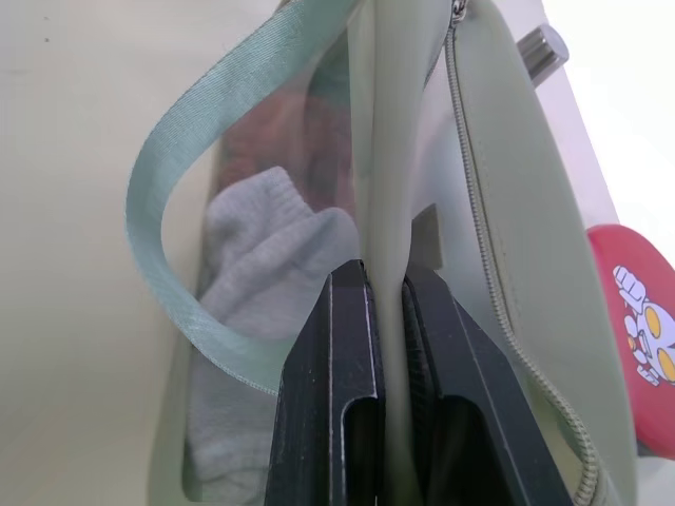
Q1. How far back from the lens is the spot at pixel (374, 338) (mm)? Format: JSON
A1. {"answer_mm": 64}

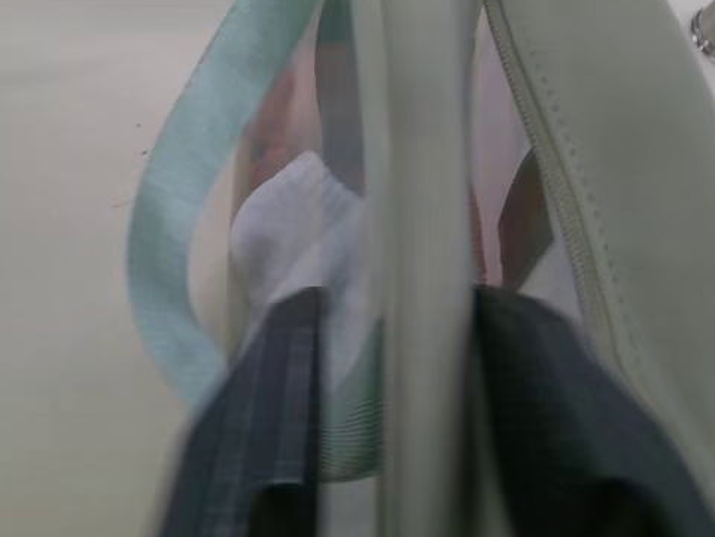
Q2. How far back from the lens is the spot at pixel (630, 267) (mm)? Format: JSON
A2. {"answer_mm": 101}

